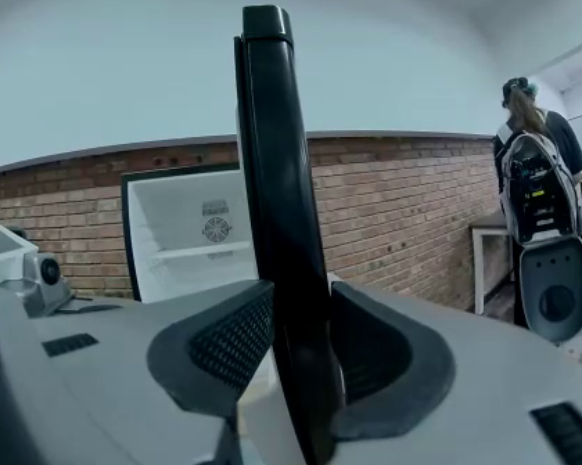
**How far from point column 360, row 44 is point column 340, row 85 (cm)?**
37.7 cm

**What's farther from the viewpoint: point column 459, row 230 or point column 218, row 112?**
point column 459, row 230

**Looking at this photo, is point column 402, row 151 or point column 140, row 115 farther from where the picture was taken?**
point column 402, row 151

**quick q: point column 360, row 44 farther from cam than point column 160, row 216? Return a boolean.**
true

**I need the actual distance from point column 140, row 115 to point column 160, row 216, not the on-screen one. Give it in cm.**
48.7 cm

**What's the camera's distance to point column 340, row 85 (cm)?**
86.1 cm

